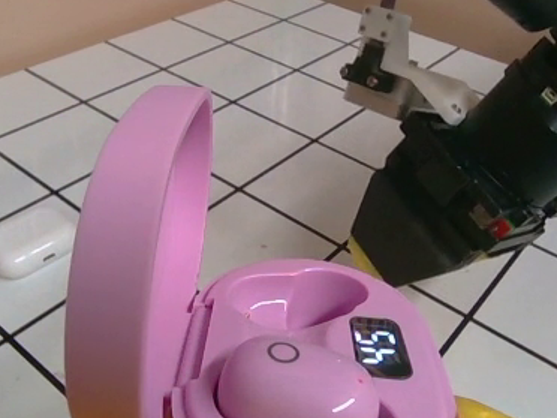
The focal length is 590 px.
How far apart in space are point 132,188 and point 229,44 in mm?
649

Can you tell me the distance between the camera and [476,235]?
0.26 m

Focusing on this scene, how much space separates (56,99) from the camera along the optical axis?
56.8 cm

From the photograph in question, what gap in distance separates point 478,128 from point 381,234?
0.222 ft

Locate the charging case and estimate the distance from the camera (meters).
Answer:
(270,310), 0.108 meters

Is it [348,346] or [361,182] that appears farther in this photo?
[361,182]

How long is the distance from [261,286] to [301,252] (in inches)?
12.30

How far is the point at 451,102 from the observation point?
28.1 centimetres

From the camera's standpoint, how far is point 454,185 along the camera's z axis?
0.819ft

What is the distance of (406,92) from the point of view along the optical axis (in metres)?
0.30

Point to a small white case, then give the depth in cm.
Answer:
(23, 252), 38.2 cm

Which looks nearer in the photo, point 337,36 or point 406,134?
point 406,134

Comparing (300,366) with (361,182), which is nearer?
(300,366)

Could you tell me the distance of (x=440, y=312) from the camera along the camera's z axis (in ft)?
1.25

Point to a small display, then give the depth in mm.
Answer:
(375, 348), 88 mm

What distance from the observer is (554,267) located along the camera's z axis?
417 mm

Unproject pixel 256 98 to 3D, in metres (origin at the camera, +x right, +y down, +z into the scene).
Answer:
(-0.021, -0.110, 0.592)

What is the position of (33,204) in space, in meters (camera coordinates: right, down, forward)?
(-0.183, -0.003, 0.447)

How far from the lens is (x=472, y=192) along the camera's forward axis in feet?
0.81

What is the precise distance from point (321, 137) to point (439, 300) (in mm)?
209
